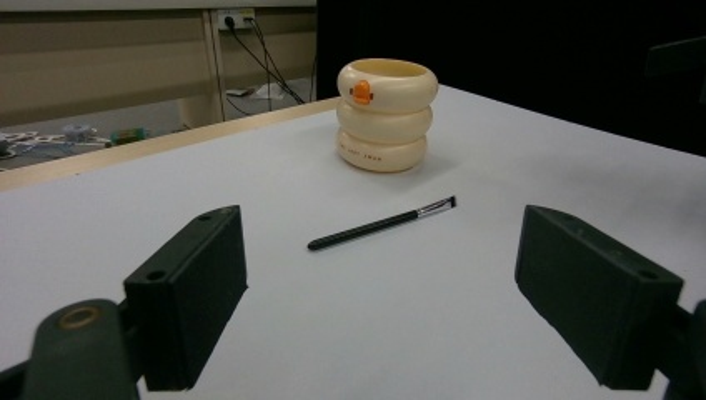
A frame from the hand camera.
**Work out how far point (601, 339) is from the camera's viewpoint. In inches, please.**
2.9

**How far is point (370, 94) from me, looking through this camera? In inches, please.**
13.3

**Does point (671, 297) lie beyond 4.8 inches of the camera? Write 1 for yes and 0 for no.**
0

